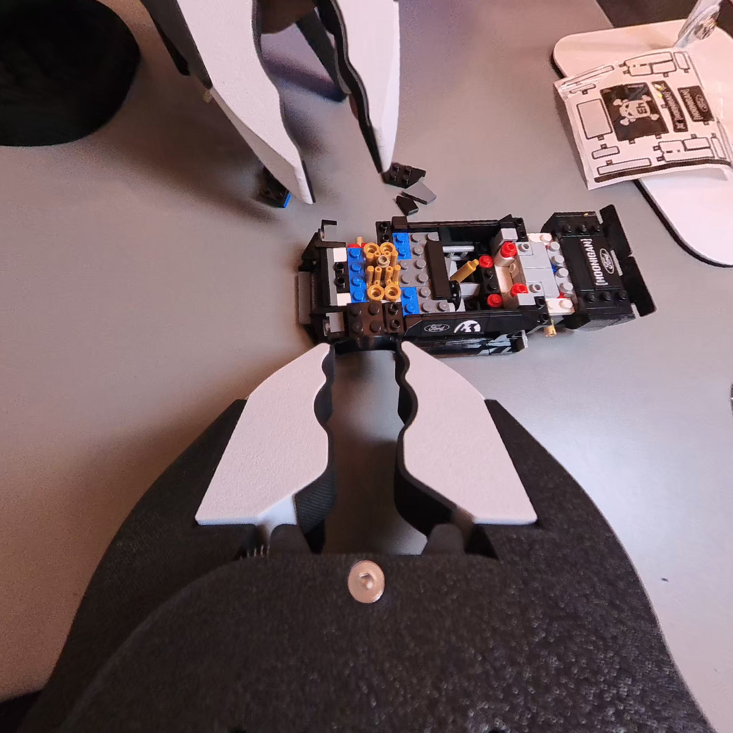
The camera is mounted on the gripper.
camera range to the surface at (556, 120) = 8.9 in
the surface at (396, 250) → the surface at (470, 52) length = 9.0 in
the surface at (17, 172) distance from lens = 7.3 in
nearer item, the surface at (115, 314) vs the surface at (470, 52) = the surface at (115, 314)
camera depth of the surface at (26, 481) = 5.4 in
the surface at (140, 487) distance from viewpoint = 5.4 in
